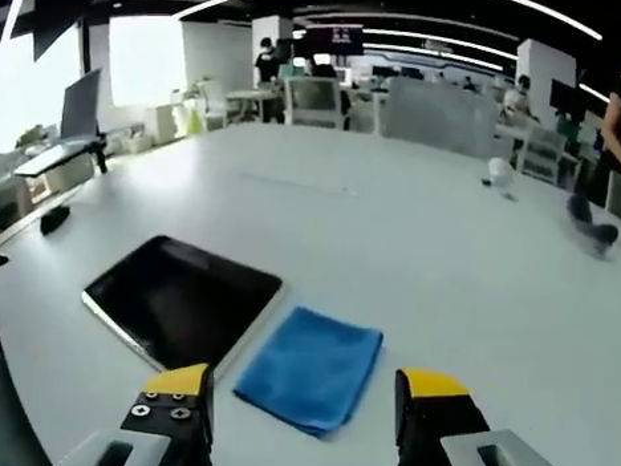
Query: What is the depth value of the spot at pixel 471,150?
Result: 925 mm
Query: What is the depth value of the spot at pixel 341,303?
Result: 288 mm
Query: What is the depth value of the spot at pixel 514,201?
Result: 572 mm
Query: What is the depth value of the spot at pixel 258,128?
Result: 1099 mm
